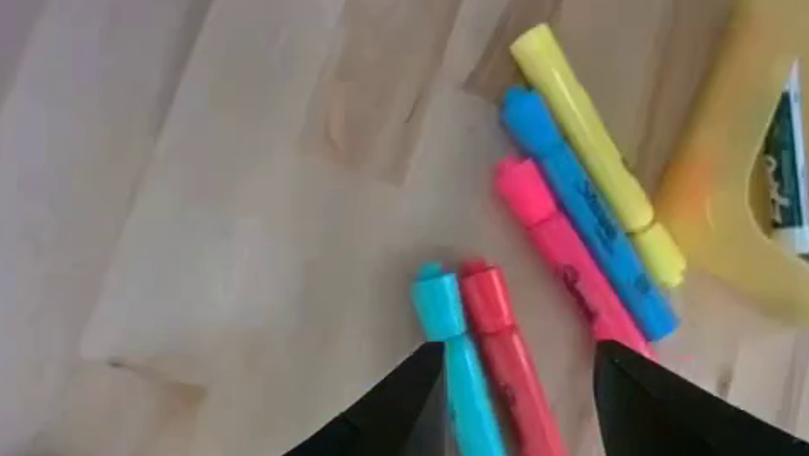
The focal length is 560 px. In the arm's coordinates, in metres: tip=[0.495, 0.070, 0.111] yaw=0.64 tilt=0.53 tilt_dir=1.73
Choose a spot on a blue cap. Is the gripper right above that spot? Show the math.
Blue cap: pixel (437, 299)
Going straight down, the gripper lands at: (428, 354)
Offset right in the image ~ 0.001 m
Offset up in the image ~ 0.021 m
Image right, in the arm's axes = (cos(yaw), sin(yaw)) = (cos(0.64), sin(0.64)) = (0.802, 0.597)
Image up, in the arm's axes = (-sin(yaw), cos(yaw)) = (-0.597, 0.802)
Move = offset right * image right + offset up * image up = 0.001 * (0.802, 0.597) + 0.021 * (-0.597, 0.802) = (-0.012, 0.017) m
Target = tip + move = (0.495, 0.070) + (-0.012, 0.017) = (0.483, 0.087) m
Length of the move = sqrt((-0.012)**2 + 0.017**2) = 0.021 m
Lined up (within 0.02 m)? 0.021 >= 0.02, so no
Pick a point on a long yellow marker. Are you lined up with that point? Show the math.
Long yellow marker: pixel (536, 50)
Going straight down, the gripper lands at: (428, 354)
Offset right in the image ~ 0.039 m
Offset up in the image ~ 0.122 m
Image right, in the arm's axes = (cos(yaw), sin(yaw)) = (cos(0.64), sin(0.64)) = (0.802, 0.597)
Image up, in the arm's axes = (-sin(yaw), cos(yaw)) = (-0.597, 0.802)
Move = offset right * image right + offset up * image up = 0.039 * (0.802, 0.597) + 0.122 * (-0.597, 0.802) = (-0.042, 0.121) m
Target = tip + move = (0.495, 0.070) + (-0.042, 0.121) = (0.453, 0.191) m
Length of the move = sqrt((-0.042)**2 + 0.121**2) = 0.128 m
Lined up (within 0.02 m)? 0.128 >= 0.02, so no
